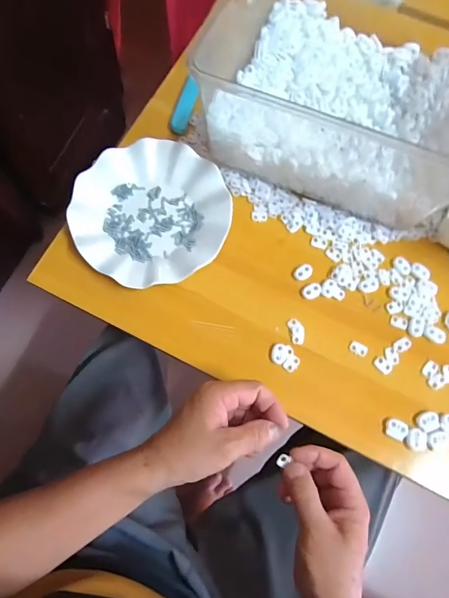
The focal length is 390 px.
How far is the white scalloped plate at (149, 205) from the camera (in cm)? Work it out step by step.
Opposite edges: (65, 215), (232, 215)
Real size ~ 19.8 cm
Size in the image = 232 - 65 = 167 px
Depth = focal length * real size / size in the image = 390 * 19.8 / 167 = 46.2 cm
